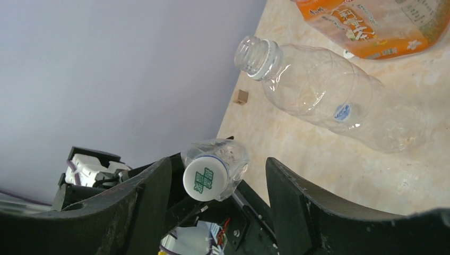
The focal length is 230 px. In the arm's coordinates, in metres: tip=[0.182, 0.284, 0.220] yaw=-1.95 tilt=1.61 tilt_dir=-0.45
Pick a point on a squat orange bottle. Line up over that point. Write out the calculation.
Squat orange bottle: pixel (371, 21)
Where the gripper would land: (407, 222)
Gap right in the picture ≈ 0.104 m (measured in the arm's xy plane; from this camera angle, the point appears left of the landing spot)
Gap up in the picture ≈ 0.164 m
Picture right, in the arm's axes = (cos(yaw), sin(yaw)) = (cos(-1.95), sin(-1.95)) = (-0.370, -0.929)
Picture up, in the arm's axes = (-sin(yaw), cos(yaw)) = (0.929, -0.370)
Move = gap right · picture right + gap up · picture up = 0.104 · (-0.370, -0.929) + 0.164 · (0.929, -0.370) = (0.114, -0.157) m
Goal = tip + move = (0.182, 0.284) + (0.114, -0.157) = (0.296, 0.127) m
Length of the move = √(0.114² + (-0.157)²) = 0.194 m
Lined up already (within 0.02 m)? 0.194 ≥ 0.02, so no
